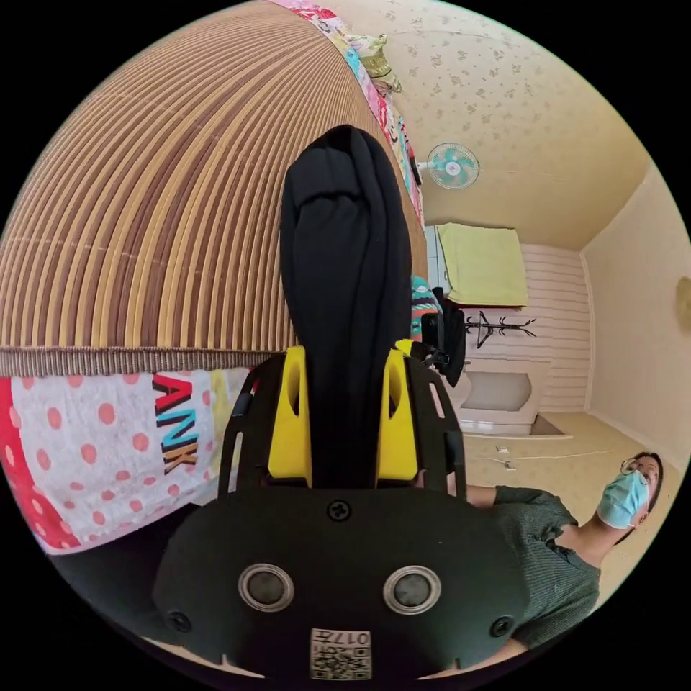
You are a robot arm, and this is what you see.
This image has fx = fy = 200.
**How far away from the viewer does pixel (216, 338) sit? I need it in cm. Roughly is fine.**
about 11 centimetres

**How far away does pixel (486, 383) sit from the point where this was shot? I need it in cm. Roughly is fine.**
about 210 centimetres

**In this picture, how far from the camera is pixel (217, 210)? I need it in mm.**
about 93 millimetres

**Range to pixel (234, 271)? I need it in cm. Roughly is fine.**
about 12 centimetres

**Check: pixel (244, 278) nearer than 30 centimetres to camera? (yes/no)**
yes

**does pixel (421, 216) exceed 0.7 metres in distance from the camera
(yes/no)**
yes

